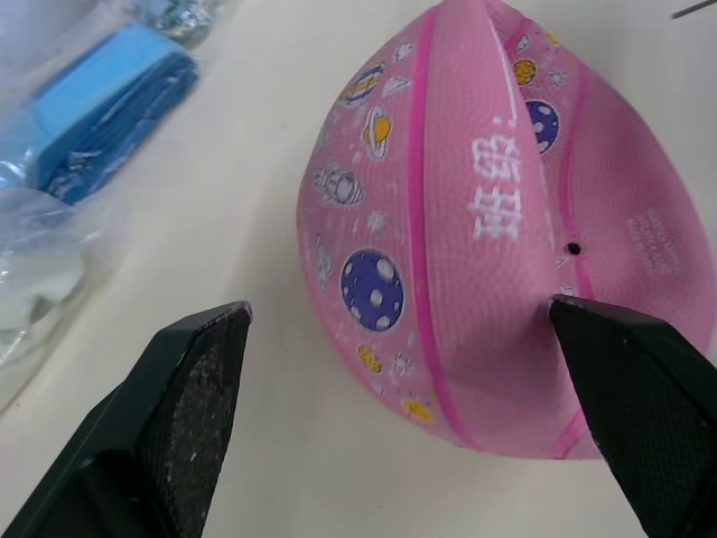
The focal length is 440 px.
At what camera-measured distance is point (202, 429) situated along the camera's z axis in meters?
0.072

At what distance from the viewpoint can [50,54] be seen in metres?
0.421

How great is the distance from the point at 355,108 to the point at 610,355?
9.7 centimetres

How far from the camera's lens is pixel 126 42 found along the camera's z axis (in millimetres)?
395

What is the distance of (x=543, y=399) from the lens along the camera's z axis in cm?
10.1

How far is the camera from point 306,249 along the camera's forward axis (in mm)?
143

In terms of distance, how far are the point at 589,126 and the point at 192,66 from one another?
36.1cm

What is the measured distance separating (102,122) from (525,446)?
39.4 centimetres

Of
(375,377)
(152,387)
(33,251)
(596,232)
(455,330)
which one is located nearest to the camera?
(152,387)

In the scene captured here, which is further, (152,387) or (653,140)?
(653,140)

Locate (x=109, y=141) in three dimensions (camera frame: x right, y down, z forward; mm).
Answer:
(-212, -107, 367)

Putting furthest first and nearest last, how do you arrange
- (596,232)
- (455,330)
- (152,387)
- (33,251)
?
(33,251) → (596,232) → (455,330) → (152,387)

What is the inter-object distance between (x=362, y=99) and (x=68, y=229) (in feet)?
0.912

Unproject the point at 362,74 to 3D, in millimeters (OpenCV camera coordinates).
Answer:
(1, -64, 144)

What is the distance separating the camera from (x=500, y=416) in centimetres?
10.4

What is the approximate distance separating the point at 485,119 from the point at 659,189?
10.0 centimetres

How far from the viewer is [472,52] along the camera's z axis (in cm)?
11.2

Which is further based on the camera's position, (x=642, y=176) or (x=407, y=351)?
(x=642, y=176)

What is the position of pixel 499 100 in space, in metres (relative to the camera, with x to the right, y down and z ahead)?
(0.033, -0.040, 0.104)

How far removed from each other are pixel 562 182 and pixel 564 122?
24mm

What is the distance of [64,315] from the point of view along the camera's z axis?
0.985 ft

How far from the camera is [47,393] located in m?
0.296
